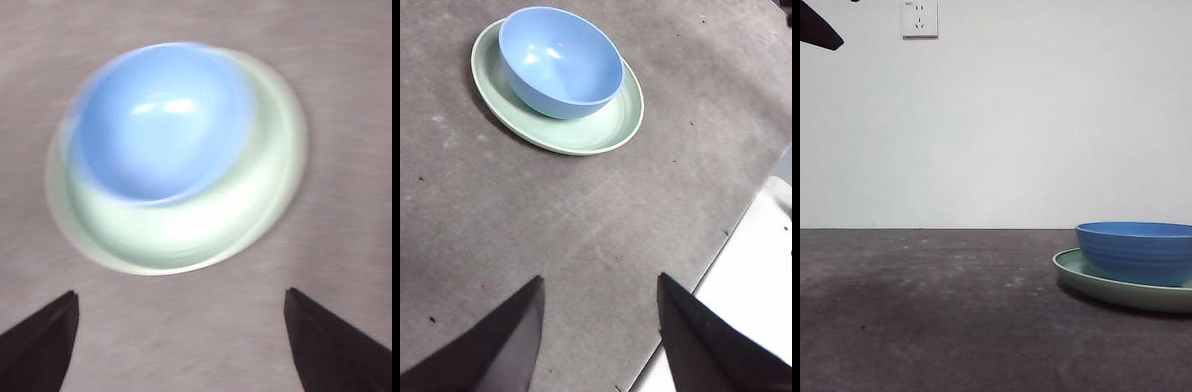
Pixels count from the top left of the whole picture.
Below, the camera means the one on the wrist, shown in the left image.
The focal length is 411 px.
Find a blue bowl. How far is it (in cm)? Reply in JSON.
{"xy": [159, 121], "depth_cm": 37.1}
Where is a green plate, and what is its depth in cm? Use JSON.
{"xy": [184, 228], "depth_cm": 32.9}
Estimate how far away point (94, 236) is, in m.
0.336
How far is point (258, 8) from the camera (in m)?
0.398
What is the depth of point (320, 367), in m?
0.097
